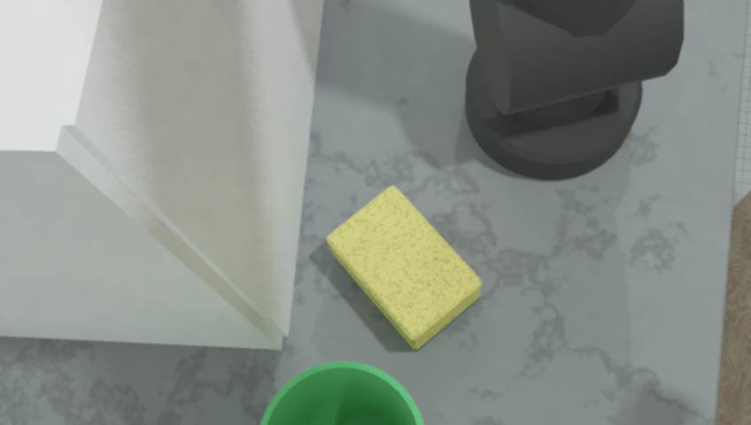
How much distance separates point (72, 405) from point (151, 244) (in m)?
0.26

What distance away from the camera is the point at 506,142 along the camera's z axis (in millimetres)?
491

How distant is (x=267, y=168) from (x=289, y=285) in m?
0.10

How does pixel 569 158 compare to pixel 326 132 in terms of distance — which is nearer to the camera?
pixel 569 158

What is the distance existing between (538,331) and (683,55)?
0.23m

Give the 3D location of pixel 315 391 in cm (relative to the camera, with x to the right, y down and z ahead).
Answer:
(-3.1, 9.3, 39.5)

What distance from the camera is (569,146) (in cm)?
48.6

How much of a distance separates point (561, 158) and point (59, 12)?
0.33m

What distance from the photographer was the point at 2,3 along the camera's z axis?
9.12 inches

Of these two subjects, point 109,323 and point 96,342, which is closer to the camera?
point 109,323

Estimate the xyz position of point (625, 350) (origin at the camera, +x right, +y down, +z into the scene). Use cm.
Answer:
(15.5, 8.5, 47.2)

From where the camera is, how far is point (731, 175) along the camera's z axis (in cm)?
50.5

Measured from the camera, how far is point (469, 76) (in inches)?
20.14

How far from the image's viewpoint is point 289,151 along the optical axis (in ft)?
1.58

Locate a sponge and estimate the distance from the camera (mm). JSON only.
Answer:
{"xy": [405, 267], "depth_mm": 462}

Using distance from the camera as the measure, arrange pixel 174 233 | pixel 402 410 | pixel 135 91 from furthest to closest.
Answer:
pixel 402 410 > pixel 174 233 > pixel 135 91

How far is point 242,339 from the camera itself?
467 millimetres

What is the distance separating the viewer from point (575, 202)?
1.670 feet
